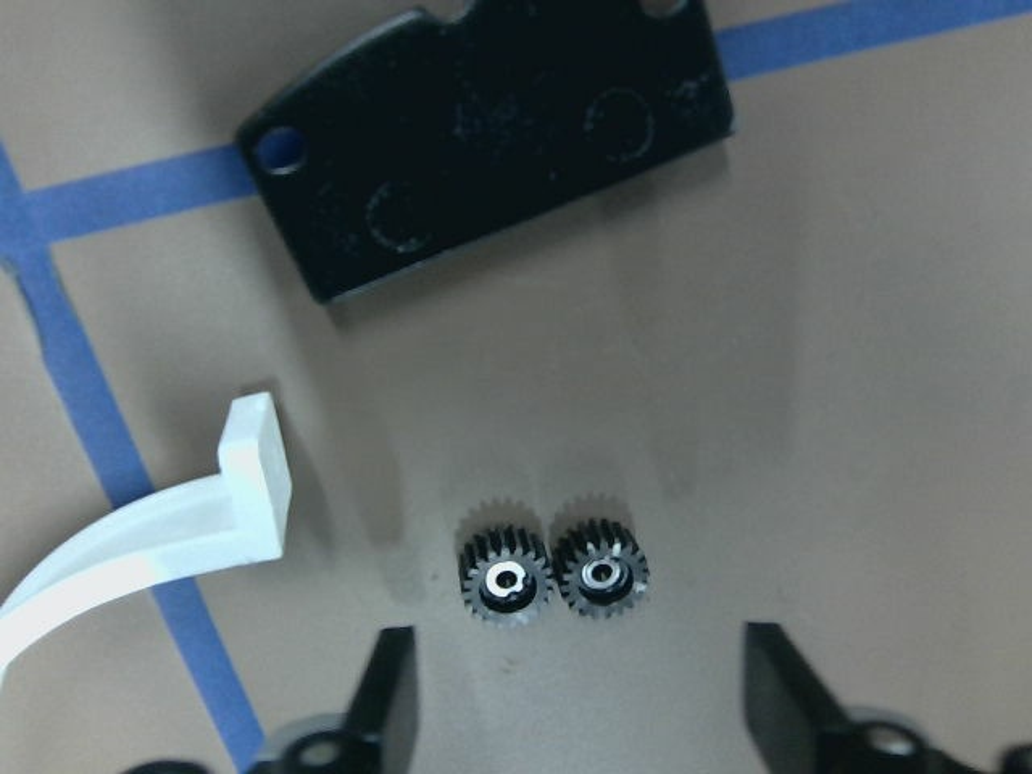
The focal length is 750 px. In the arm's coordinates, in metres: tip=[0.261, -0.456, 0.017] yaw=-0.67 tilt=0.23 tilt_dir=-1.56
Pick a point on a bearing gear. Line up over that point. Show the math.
Bearing gear: at (600, 560)
Going straight down, the gripper lands at: (560, 606)
Offset right in the image ≈ 0.009 m
Offset up in the image ≈ 0.011 m
Image right, in the arm's axes = (cos(yaw), sin(yaw)) = (cos(-0.67), sin(-0.67)) = (0.784, -0.621)
Image up, in the arm's axes = (-sin(yaw), cos(yaw)) = (0.621, 0.784)
Move = offset right * image right + offset up * image up = 0.009 * (0.784, -0.621) + 0.011 * (0.621, 0.784) = (0.014, 0.003) m
New position = tip + move = (0.261, -0.456) + (0.014, 0.003) = (0.275, -0.453) m
Length of the move = sqrt(0.014^2 + 0.003^2) = 0.014 m
Lined up already (within 0.02 m)? 0.014 < 0.02, so yes
